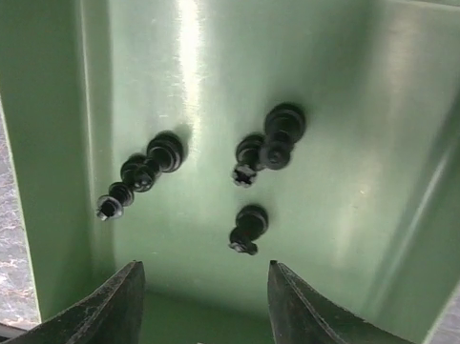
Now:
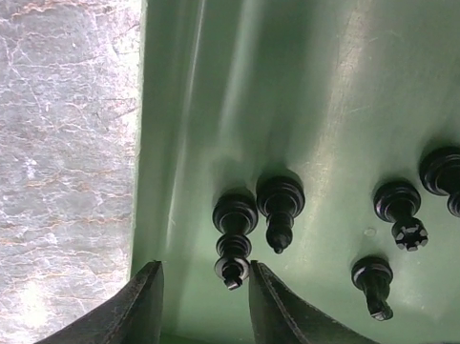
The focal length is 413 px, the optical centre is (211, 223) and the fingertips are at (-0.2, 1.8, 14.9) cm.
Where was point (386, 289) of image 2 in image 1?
[254, 230]
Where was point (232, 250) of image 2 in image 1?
[116, 190]
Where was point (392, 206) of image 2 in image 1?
[244, 155]
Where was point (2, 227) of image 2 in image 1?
out of view
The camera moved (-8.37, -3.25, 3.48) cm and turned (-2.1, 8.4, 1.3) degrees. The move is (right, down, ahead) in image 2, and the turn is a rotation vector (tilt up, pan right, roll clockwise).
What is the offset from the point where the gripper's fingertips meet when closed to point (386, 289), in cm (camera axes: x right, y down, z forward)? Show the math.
Match in image 1: (254, 230)
Lens distortion: small
Corrected for the turn = (254, 230) rotated by (2.1, -8.4, -1.3) degrees = (193, 215)
Shift in x = 193 - 386 = -193 px
Pixels from centre = 193 - 211 = -18 px
Depth = (focal length * move right - pixels from centre * move ahead) / shift = (413 * (-8.37) - (-18) * 3.48) / (-193) = (-3456.81 - (-62.64)) / (-193) = -3394.17 / (-193) = 17.6 cm
Right of the camera = (x - centre x) * depth / focal length = (386 - 211) * 17.6 / 413 = 7.5 cm
Down from the camera = (y - centre y) * depth / focal length = (289 - 223) * 17.6 / 413 = 2.8 cm
Offset = (right, down, depth) - fingertips = (7.5, 2.8, 17.6) - (-0.2, 1.8, 14.9) = (7.7, 1.0, 2.7) cm
Between the fingers? no
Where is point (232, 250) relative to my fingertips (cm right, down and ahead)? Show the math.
Match in image 1: (116, 190)
Lens distortion: small
Corrected for the turn = (116, 190) rotated by (2.1, -8.4, -1.3) degrees = (48, 176)
Shift in x = 48 - 232 = -184 px
Pixels from centre = 48 - 211 = -163 px
Depth = (focal length * move right - pixels from centre * move ahead) / shift = (413 * (-8.37) - (-163) * 3.48) / (-184) = (-3456.81 - (-567.24)) / (-184) = -2889.57 / (-184) = 15.7 cm
Right of the camera = (x - centre x) * depth / focal length = (232 - 211) * 15.7 / 413 = 0.8 cm
Down from the camera = (y - centre y) * depth / focal length = (250 - 223) * 15.7 / 413 = 1.0 cm
Offset = (right, down, depth) - fingertips = (0.8, 1.0, 15.7) - (-0.2, 1.8, 14.9) = (1.0, -0.8, 0.8) cm
Between the fingers? maybe
